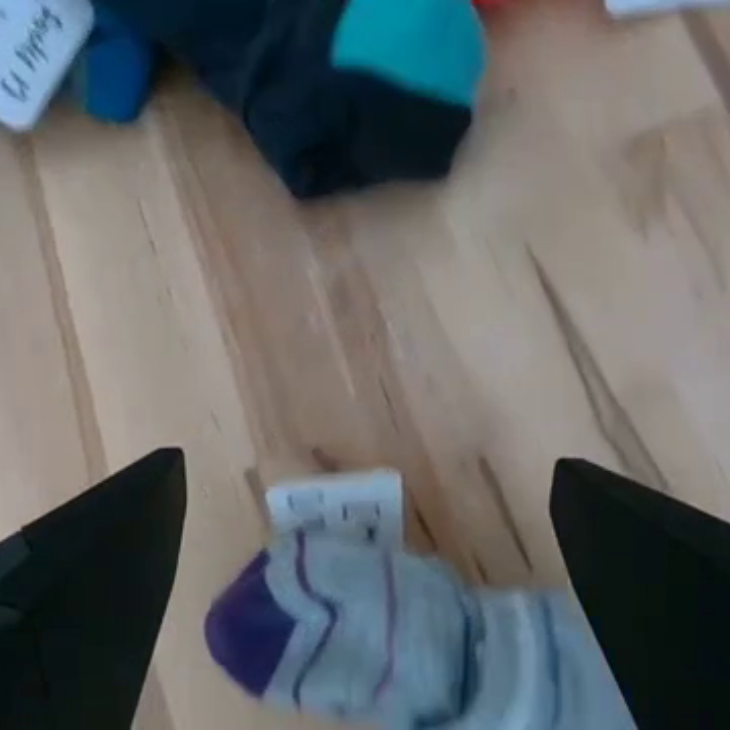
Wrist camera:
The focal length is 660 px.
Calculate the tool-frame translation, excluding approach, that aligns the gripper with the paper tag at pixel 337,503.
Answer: Move 0.4 centimetres to the left and 3.8 centimetres down.
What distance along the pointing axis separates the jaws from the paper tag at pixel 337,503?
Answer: Still 5.4 centimetres.
